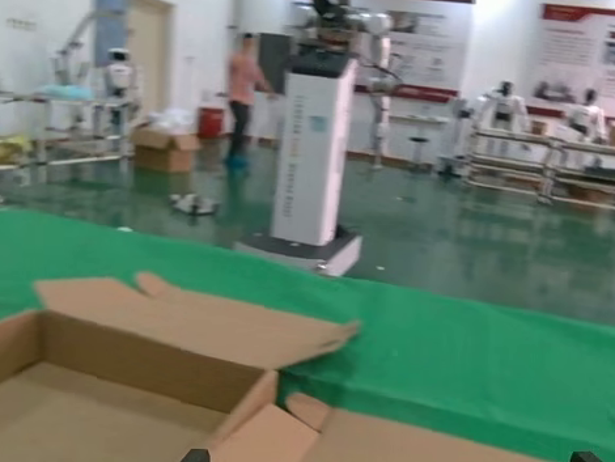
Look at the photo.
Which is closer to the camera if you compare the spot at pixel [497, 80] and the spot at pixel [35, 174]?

spot at pixel [35, 174]

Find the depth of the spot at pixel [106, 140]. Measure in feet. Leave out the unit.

19.0

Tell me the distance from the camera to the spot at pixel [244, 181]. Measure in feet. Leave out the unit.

18.2

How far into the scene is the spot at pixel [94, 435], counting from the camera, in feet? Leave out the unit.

1.3

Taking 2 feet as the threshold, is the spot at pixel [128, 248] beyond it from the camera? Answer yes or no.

Yes.

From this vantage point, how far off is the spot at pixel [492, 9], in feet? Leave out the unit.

20.2

